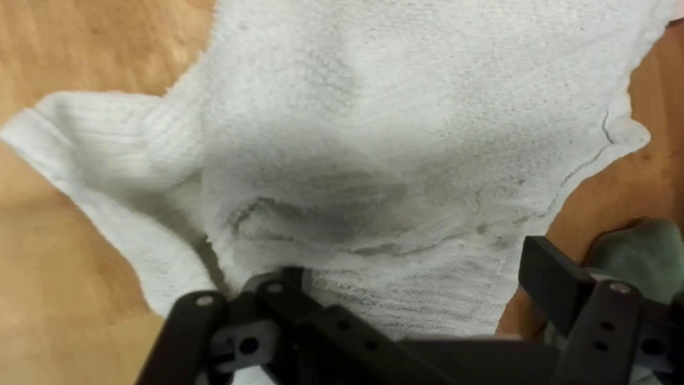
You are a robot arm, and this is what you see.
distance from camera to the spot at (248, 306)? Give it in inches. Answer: About 4.3 inches.
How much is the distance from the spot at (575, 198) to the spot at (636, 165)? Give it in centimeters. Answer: The distance is about 3.9 centimeters.
